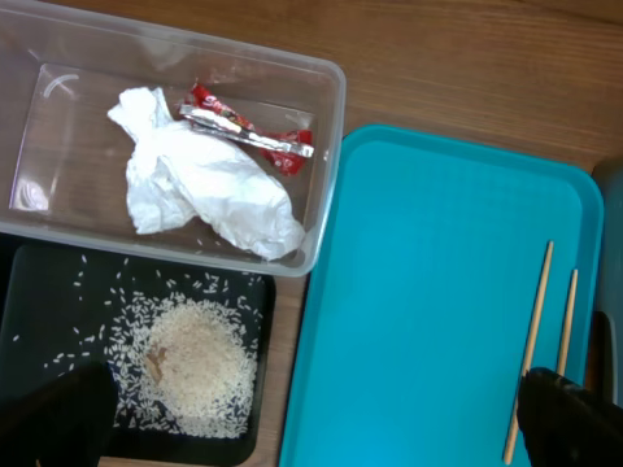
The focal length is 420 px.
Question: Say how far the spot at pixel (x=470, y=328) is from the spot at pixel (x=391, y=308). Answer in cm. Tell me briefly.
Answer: roughly 9.0 centimeters

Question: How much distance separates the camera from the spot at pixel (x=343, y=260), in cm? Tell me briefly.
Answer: Roughly 44.1 centimeters from the viewpoint.

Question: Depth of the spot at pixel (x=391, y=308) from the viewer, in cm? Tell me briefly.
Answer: 44.2 centimeters from the camera.

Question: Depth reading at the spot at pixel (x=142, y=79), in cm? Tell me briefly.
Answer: The depth is 43.4 centimeters.

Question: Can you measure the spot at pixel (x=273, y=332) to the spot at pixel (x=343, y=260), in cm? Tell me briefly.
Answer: approx 10.3 centimeters

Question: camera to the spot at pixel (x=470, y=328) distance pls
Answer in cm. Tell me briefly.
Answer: Roughly 44.6 centimeters.

